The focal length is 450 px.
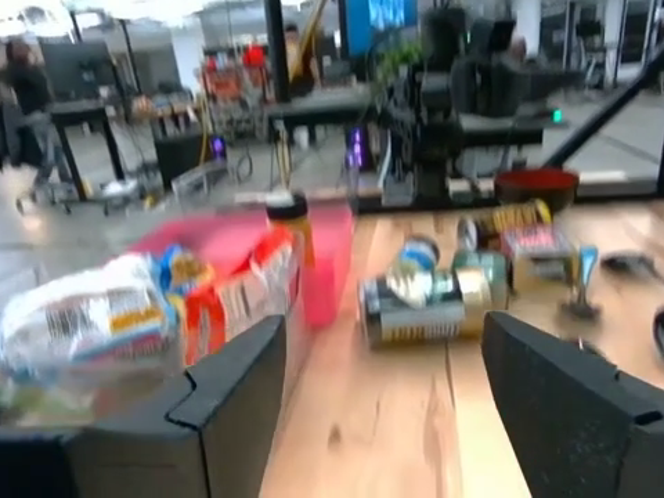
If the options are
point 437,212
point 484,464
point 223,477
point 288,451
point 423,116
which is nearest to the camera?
point 223,477

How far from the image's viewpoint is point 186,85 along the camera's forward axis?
15.346 ft

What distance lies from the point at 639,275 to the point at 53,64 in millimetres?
4628

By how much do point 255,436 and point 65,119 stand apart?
4593 mm

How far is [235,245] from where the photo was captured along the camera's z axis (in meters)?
0.627

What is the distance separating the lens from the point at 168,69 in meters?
4.566

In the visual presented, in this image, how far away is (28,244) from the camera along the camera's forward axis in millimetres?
3521

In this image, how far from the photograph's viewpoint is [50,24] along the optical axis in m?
4.394

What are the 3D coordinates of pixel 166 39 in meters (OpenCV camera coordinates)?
(-1.639, -2.081, 4.486)

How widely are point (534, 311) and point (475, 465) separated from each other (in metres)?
0.197

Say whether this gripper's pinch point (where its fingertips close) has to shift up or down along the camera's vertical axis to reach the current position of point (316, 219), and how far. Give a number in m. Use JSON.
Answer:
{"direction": "up", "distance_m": 0.059}

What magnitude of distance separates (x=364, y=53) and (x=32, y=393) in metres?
1.095

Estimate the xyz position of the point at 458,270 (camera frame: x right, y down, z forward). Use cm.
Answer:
(11.5, 1.9, 40.3)

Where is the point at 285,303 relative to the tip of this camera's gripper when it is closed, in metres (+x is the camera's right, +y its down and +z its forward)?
(-0.047, 0.020, 0.224)

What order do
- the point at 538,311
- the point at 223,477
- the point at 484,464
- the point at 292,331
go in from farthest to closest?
the point at 538,311, the point at 292,331, the point at 484,464, the point at 223,477

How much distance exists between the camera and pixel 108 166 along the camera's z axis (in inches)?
181.05

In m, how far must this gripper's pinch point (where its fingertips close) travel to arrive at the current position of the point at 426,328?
0.284

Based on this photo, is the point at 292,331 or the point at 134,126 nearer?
the point at 292,331

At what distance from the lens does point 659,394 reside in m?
0.064

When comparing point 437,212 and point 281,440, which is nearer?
point 281,440

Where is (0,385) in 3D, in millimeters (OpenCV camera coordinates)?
(-232, 96, 316)

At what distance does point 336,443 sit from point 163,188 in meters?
4.522

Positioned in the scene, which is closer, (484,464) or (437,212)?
(484,464)

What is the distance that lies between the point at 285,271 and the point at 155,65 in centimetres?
488.3

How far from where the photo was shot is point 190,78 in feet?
15.325

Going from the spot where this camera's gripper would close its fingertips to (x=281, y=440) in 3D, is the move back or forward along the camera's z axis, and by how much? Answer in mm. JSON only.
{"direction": "forward", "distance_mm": 205}

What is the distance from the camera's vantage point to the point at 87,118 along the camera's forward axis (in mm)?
3990
